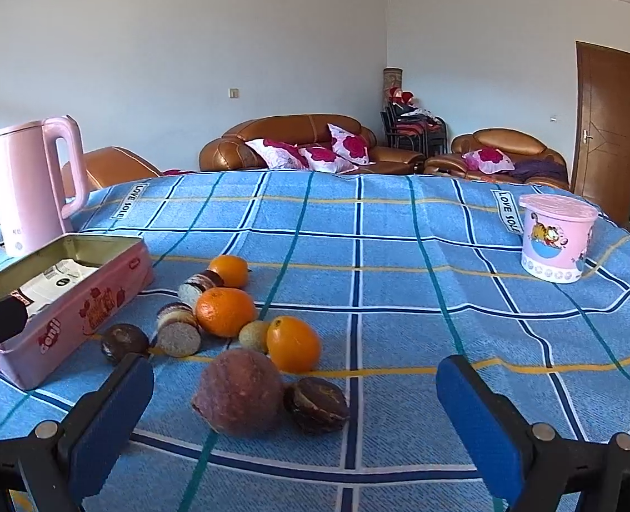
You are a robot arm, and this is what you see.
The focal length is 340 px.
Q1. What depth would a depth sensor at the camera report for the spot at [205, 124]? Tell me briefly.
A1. The depth is 2.58 metres.

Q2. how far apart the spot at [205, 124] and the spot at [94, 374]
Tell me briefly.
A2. About 2.75 metres.

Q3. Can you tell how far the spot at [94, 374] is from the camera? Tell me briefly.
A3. It's roughly 0.20 metres from the lens.

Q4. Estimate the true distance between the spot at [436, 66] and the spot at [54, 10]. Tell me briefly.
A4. 4.13 metres or so.

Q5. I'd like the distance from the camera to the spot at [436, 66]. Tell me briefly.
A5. It's 3.69 metres away.

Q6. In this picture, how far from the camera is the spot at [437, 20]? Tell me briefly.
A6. 3.42 metres or so.

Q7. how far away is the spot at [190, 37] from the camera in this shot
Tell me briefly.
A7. Estimated at 2.21 metres.

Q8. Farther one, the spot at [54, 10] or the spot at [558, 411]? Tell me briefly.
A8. The farther one is the spot at [54, 10].

